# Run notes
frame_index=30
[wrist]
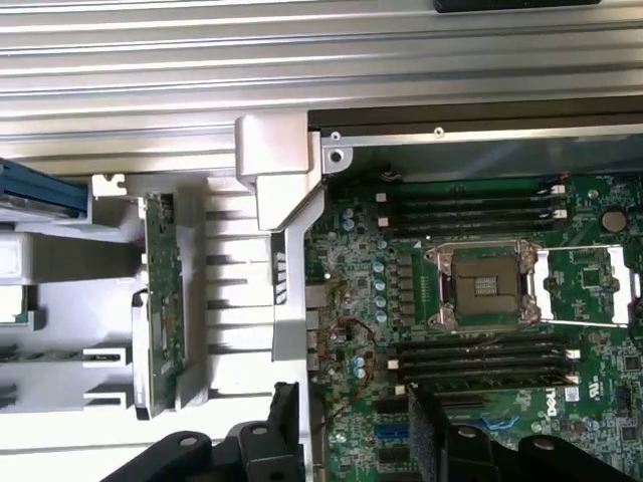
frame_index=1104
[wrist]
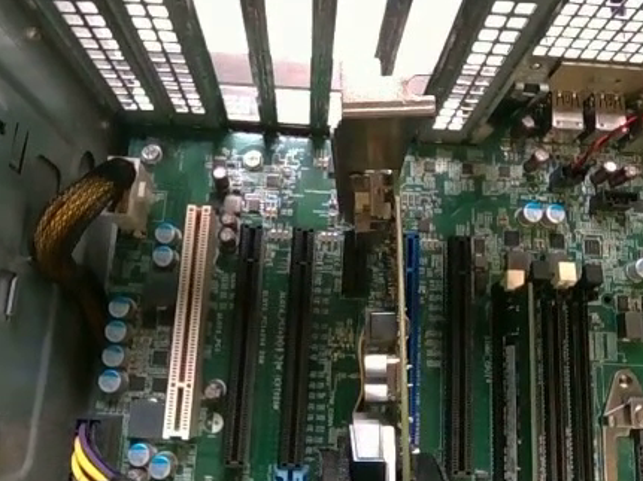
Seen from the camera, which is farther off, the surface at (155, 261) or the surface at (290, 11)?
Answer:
surface at (155, 261)
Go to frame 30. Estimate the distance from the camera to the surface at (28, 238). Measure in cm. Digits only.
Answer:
21.2
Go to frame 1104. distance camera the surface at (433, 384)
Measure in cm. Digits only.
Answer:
22.3
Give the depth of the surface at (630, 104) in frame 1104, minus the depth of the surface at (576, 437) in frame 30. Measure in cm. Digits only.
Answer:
-8.5
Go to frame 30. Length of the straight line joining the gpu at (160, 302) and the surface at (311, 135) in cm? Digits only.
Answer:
17.7
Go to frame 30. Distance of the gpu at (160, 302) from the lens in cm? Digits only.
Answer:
28.9
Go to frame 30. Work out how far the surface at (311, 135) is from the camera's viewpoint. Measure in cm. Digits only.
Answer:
19.0
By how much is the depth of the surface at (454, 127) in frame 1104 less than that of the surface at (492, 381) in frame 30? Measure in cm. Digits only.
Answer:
8.8
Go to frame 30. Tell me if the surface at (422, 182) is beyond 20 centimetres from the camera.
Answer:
Yes
